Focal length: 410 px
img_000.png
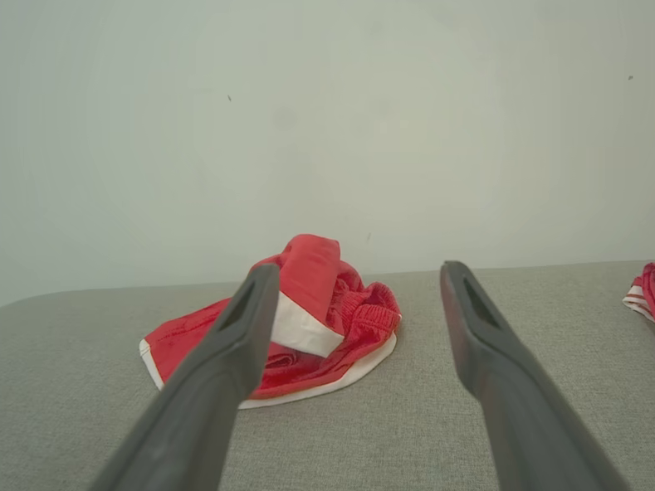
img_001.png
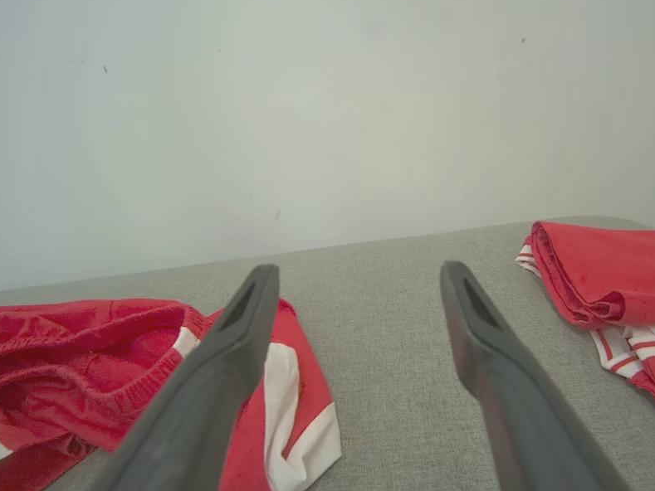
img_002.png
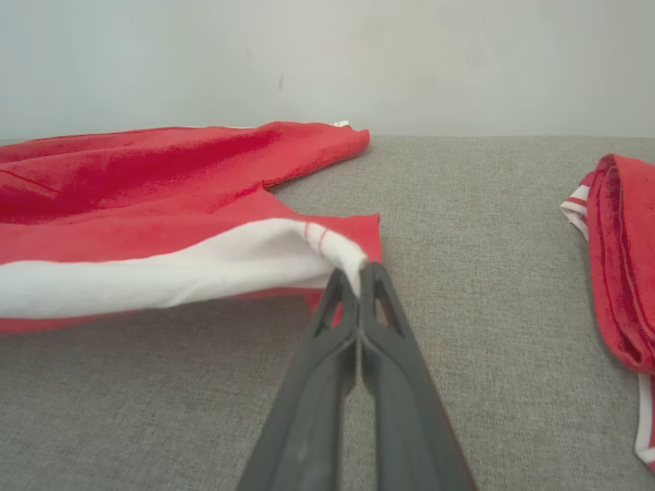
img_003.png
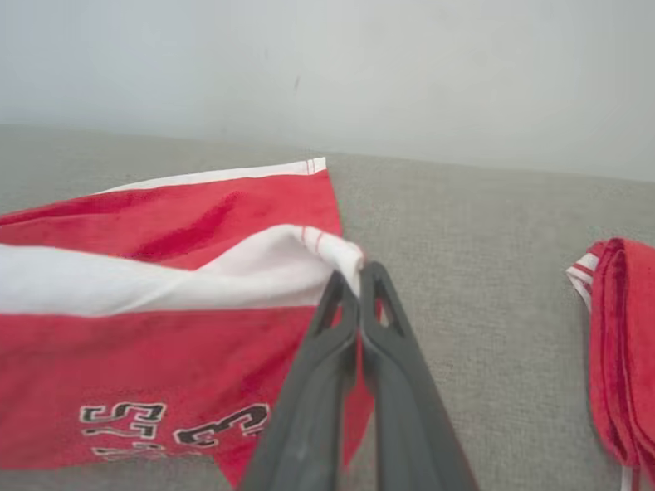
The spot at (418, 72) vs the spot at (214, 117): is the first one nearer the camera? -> Yes.
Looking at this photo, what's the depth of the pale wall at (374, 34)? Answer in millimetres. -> Around 439 millimeters.
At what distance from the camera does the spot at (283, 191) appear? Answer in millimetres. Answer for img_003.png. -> I'd estimate 341 millimeters.
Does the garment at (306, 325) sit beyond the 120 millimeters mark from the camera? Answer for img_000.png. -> Yes.
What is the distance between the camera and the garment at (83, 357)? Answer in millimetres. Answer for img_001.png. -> Close to 293 millimeters.
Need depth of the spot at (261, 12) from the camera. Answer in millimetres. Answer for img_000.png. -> Around 611 millimeters.
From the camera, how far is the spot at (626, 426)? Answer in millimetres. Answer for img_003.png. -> 159 millimeters, roughly.
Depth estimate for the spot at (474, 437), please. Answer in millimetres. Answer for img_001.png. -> Roughly 216 millimeters from the viewpoint.
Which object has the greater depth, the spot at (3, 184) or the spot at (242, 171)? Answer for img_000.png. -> The spot at (3, 184) is further away.
